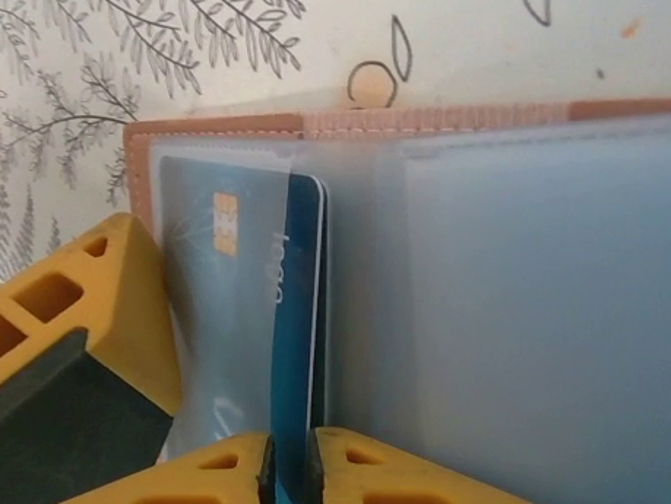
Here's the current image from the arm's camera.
**camera distance: the point at (182,503) less than the point at (227,285)? Yes or no?**
yes

**What's the depth of the dark blue plastic credit card seen at (258,295) in this frame, in centimetres? No need to be exact.**
11 cm

**What's the distance to the point at (415,136) from the camera position, in centimetres? No need to be exact.**
9 cm

